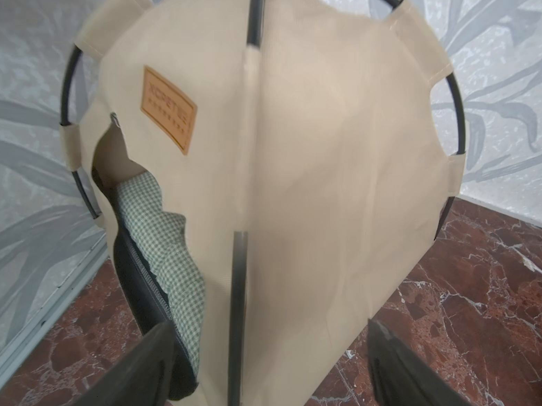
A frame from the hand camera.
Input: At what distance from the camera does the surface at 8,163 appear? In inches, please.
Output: Close to 10.1 inches.
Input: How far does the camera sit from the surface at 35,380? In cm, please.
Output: Approximately 25.9 centimeters.
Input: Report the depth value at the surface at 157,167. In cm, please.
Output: The surface at 157,167 sits about 16.5 centimeters away.
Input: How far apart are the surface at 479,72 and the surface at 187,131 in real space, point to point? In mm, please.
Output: It comes to 485 millimeters.
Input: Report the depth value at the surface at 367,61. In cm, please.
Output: Maybe 14.8 centimeters.
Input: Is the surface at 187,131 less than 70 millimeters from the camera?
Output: no
